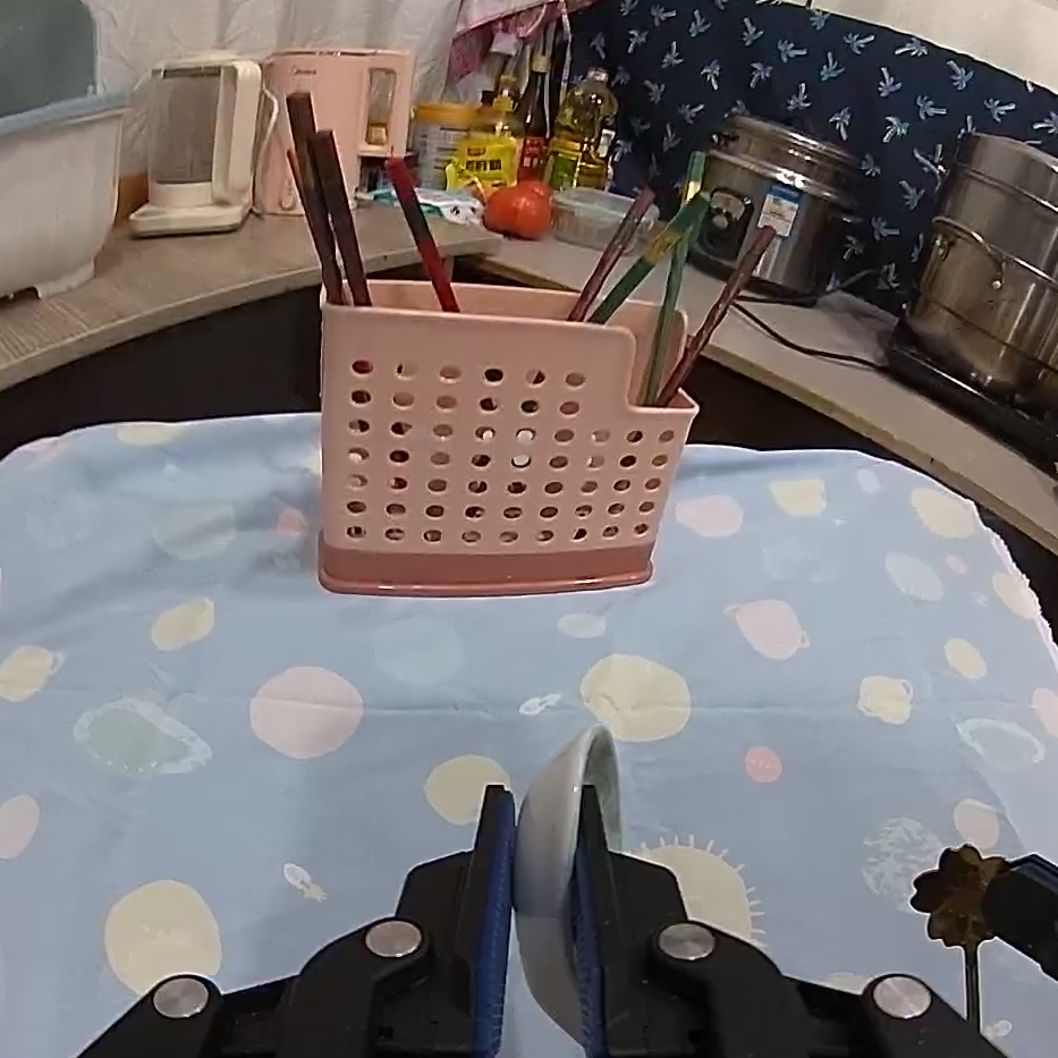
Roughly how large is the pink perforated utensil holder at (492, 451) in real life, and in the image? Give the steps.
Physical span ≈ 16.2 cm
Edges: (501, 594), (512, 287)
Span in the image = √((512 − 501)² + (594 − 287)²) = 307 px
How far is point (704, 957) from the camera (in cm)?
7.3
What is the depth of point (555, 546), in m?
0.363
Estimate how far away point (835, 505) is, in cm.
48.0
